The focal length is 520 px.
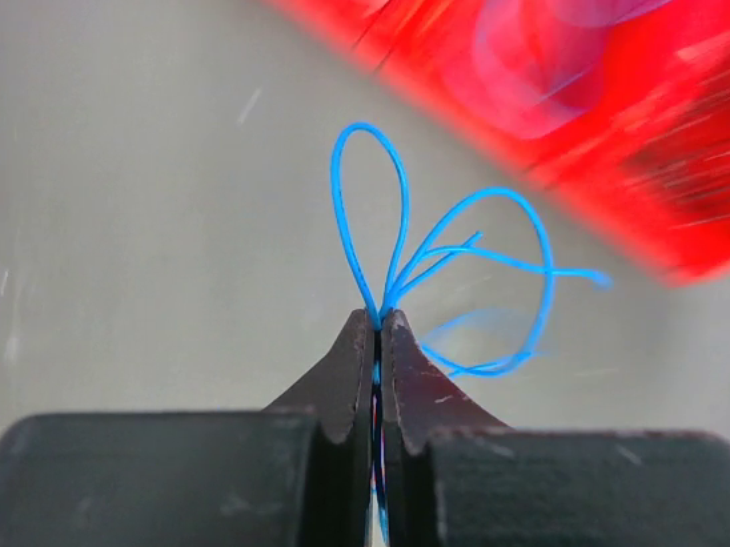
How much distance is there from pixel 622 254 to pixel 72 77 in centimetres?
37.5

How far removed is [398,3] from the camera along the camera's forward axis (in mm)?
273

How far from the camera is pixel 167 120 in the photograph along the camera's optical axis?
293 millimetres

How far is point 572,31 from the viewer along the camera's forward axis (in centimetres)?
31.6

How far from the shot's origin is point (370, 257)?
1.080 ft

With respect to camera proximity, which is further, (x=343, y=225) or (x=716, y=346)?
(x=716, y=346)

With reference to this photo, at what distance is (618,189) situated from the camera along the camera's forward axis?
1.023 ft

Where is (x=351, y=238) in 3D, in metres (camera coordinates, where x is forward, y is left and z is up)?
(0.325, 0.009, 0.022)

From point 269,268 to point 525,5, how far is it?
0.22 meters

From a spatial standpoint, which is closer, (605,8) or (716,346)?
(605,8)

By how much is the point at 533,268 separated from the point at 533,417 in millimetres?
105

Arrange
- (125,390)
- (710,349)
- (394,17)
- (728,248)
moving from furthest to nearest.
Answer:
(710,349), (728,248), (125,390), (394,17)

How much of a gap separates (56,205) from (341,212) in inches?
6.19

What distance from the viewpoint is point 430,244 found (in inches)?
13.39

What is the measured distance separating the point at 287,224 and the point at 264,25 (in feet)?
0.39

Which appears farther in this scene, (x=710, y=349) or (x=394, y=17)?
(x=710, y=349)

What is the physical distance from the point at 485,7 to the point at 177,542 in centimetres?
32.3

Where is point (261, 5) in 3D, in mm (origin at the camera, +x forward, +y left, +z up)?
(303, 61, 159)

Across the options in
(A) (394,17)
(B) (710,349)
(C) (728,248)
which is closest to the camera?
(A) (394,17)

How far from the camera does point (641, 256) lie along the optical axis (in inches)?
15.14

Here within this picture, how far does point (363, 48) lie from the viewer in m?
0.28

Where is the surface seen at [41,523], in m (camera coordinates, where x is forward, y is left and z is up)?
(0.031, 0.019, -0.015)

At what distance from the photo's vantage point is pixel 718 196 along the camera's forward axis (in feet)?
1.08
